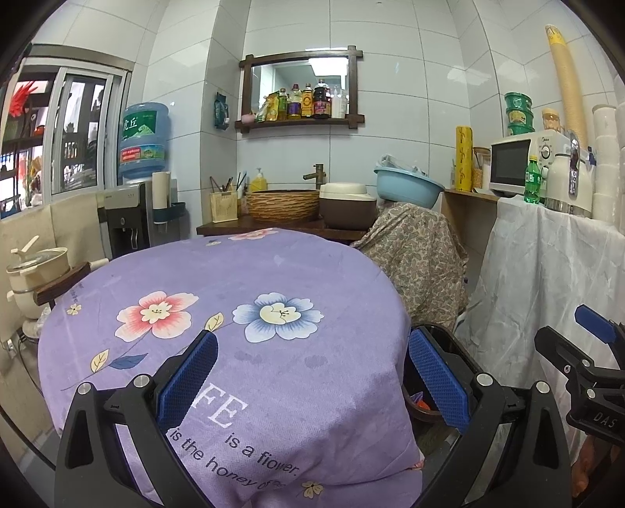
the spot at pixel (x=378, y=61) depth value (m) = 1.032
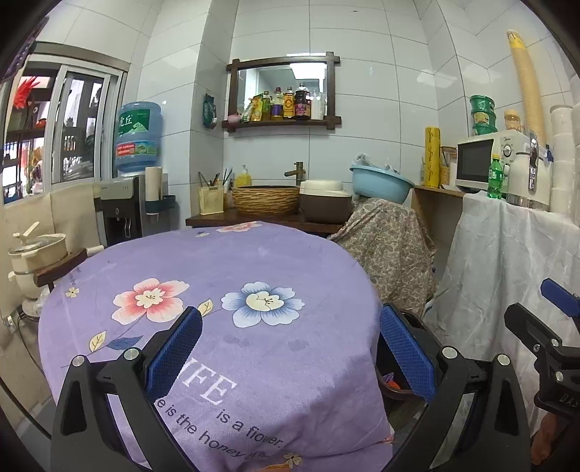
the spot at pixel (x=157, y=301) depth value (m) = 0.332
